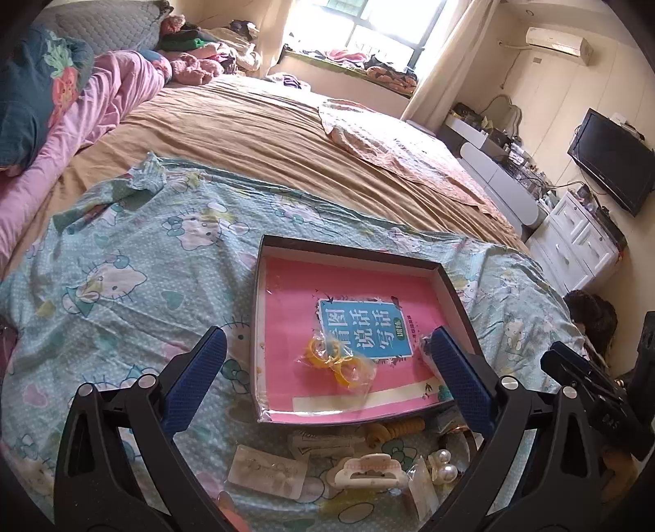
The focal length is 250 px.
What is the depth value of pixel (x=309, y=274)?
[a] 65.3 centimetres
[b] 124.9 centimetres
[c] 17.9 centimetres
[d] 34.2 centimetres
[d] 34.2 centimetres

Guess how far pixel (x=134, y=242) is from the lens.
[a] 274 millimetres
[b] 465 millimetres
[a] 274 millimetres

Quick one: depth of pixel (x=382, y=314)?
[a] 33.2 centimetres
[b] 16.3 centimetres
[a] 33.2 centimetres

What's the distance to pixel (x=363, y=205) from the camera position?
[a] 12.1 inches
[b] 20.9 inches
[b] 20.9 inches

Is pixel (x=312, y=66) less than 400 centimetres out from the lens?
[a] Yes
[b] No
[a] Yes

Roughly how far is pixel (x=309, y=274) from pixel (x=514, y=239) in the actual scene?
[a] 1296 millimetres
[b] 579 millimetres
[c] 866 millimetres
[c] 866 millimetres

